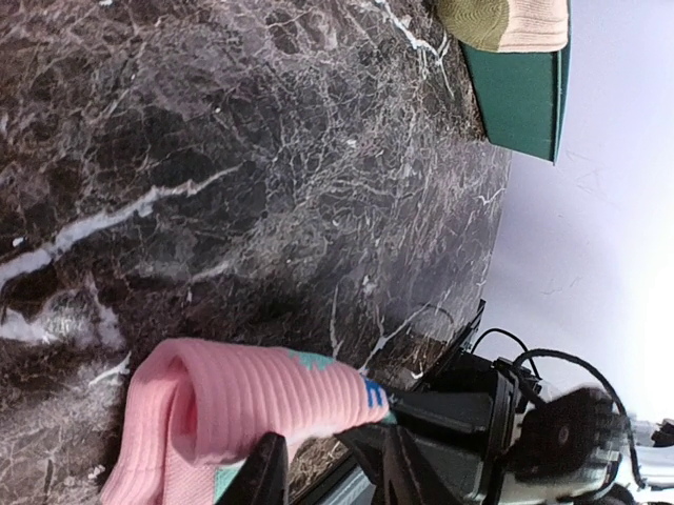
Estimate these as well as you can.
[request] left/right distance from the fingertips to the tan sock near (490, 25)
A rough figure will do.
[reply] 0.10m right.
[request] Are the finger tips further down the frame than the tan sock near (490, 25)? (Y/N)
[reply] Y.
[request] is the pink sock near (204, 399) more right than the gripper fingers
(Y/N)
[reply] N.
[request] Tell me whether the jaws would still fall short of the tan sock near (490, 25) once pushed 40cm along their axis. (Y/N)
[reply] N.
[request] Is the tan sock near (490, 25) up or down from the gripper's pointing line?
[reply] Up.
